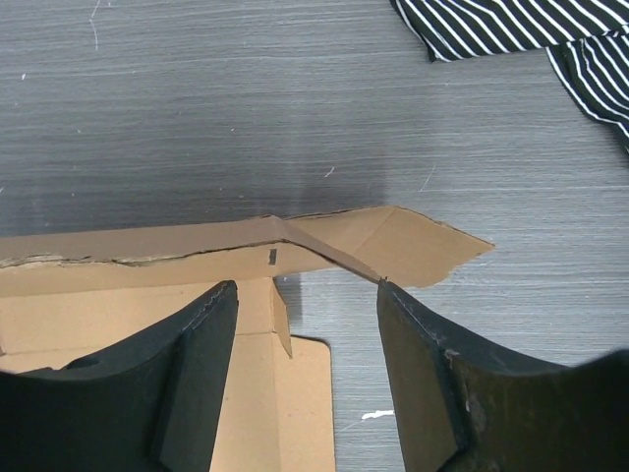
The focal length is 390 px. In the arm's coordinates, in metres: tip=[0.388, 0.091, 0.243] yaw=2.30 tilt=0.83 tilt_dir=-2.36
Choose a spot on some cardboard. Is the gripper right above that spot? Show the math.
Cardboard: pixel (282, 408)
Going straight down, the gripper lands at: (320, 247)
Offset right in the picture ≈ -0.038 m
Offset up in the picture ≈ -0.164 m
Picture right, in the arm's axes = (cos(yaw), sin(yaw)) = (cos(2.30), sin(2.30)) = (-0.666, 0.746)
Picture up, in the arm's axes = (-sin(yaw), cos(yaw)) = (-0.746, -0.666)
Move = offset right × picture right + offset up × picture up = -0.038 × (-0.666, 0.746) + (-0.164) × (-0.746, -0.666) = (0.148, 0.081) m
Target = tip + move = (0.388, 0.091) + (0.148, 0.081) = (0.536, 0.172) m
Length of the move = √(0.148² + 0.081²) = 0.169 m
Lined up (within 0.02 m)? 0.169 ≥ 0.02, so no
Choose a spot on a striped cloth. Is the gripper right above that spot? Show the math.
Striped cloth: pixel (584, 33)
Going straight down, the gripper lands at: (320, 247)
Offset right in the picture ≈ 0.225 m
Offset up in the picture ≈ 0.186 m
Picture right, in the arm's axes = (cos(yaw), sin(yaw)) = (cos(2.30), sin(2.30)) = (-0.666, 0.746)
Picture up, in the arm's axes = (-sin(yaw), cos(yaw)) = (-0.746, -0.666)
Move = offset right × picture right + offset up × picture up = 0.225 × (-0.666, 0.746) + 0.186 × (-0.746, -0.666) = (-0.289, 0.044) m
Target = tip + move = (0.388, 0.091) + (-0.289, 0.044) = (0.099, 0.135) m
Length of the move = √((-0.289)² + 0.044²) = 0.292 m
Lined up (within 0.02 m)? 0.292 ≥ 0.02, so no
